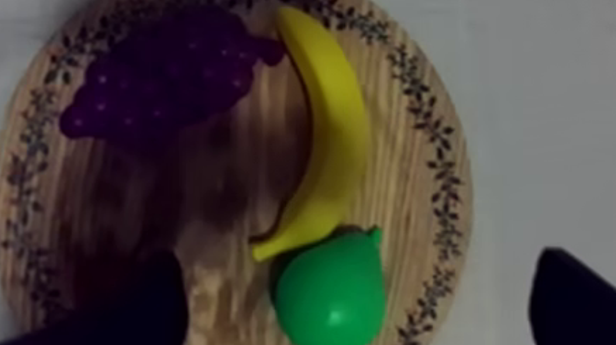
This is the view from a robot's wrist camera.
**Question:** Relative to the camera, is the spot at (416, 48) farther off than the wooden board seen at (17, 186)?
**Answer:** yes

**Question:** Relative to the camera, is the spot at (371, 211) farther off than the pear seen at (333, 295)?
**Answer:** yes

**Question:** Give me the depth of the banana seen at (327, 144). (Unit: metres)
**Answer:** 0.307 m

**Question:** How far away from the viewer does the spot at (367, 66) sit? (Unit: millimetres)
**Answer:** 340 mm

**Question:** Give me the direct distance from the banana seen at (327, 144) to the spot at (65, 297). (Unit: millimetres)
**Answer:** 176 mm

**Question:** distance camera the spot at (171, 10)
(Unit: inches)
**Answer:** 11.9 in

